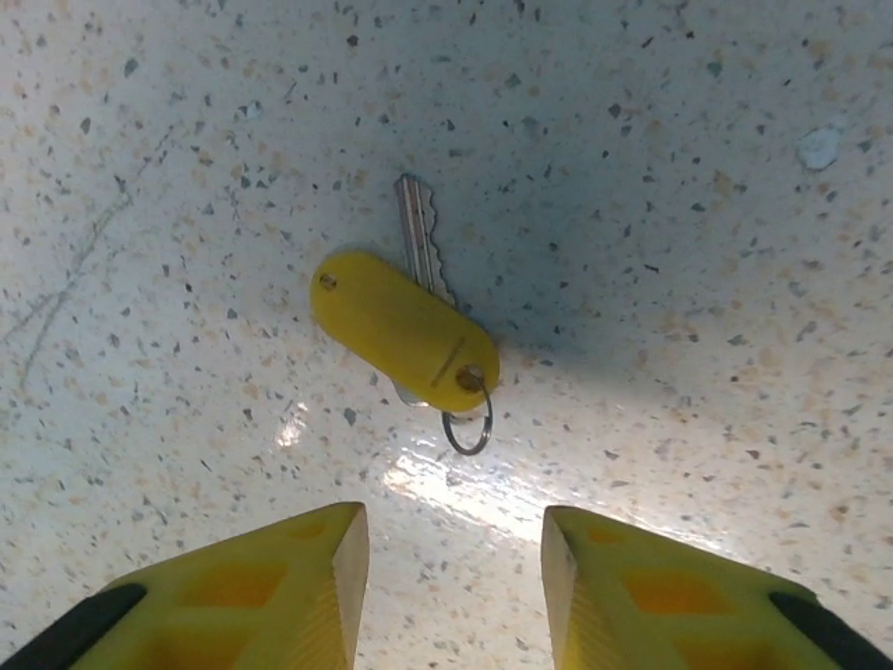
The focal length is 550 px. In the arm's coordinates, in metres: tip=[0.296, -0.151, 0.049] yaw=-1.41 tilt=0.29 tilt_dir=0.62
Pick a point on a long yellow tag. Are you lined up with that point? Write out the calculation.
Long yellow tag: at (402, 330)
Where the gripper would land: (476, 441)
Error right in the image ≈ -0.017 m
Error up in the image ≈ 0.028 m
Image right, in the arm's axes = (cos(yaw), sin(yaw)) = (cos(-1.41), sin(-1.41)) = (0.160, -0.987)
Image up, in the arm's axes = (-sin(yaw), cos(yaw)) = (0.987, 0.160)
Move = error right × image right + error up × image up = -0.017 × (0.160, -0.987) + 0.028 × (0.987, 0.160) = (0.025, 0.021) m
Goal = tip + move = (0.296, -0.151) + (0.025, 0.021) = (0.321, -0.130) m
Distance to move = √(0.025² + 0.021²) = 0.033 m
Lined up (within 0.02 m)? 0.033 ≥ 0.02, so no
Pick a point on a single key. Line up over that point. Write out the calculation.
Single key: at (417, 239)
Where the gripper would land: (476, 441)
Error right in the image ≈ -0.014 m
Error up in the image ≈ 0.048 m
Image right, in the arm's axes = (cos(yaw), sin(yaw)) = (cos(-1.41), sin(-1.41)) = (0.160, -0.987)
Image up, in the arm's axes = (-sin(yaw), cos(yaw)) = (0.987, 0.160)
Move = error right × image right + error up × image up = -0.014 × (0.160, -0.987) + 0.048 × (0.987, 0.160) = (0.045, 0.021) m
Goal = tip + move = (0.296, -0.151) + (0.045, 0.021) = (0.341, -0.130) m
Distance to move = √(0.045² + 0.021²) = 0.050 m
Lined up already (within 0.02 m)? 0.050 ≥ 0.02, so no
